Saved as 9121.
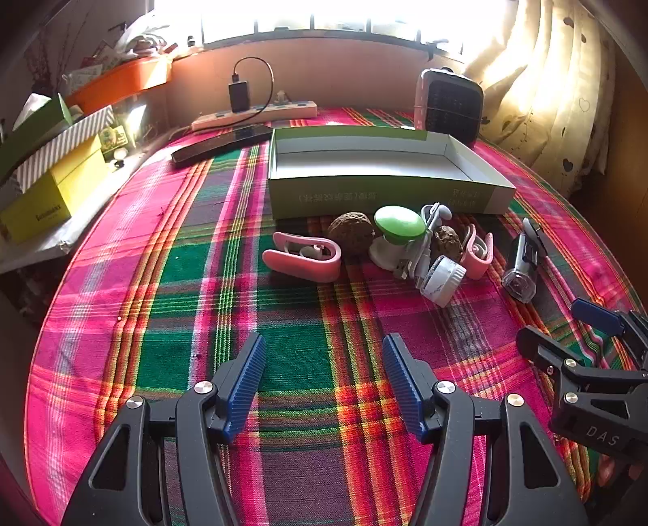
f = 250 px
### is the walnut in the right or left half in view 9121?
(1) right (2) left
(1)

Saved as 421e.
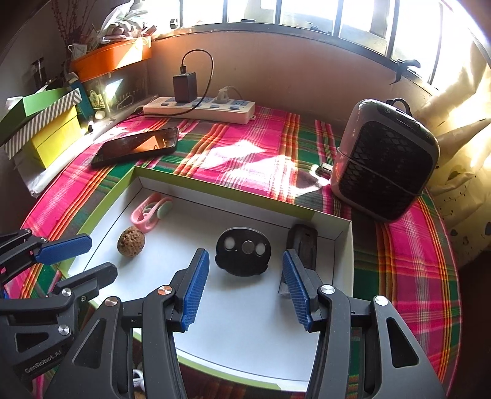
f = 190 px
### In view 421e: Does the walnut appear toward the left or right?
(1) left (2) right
(1)

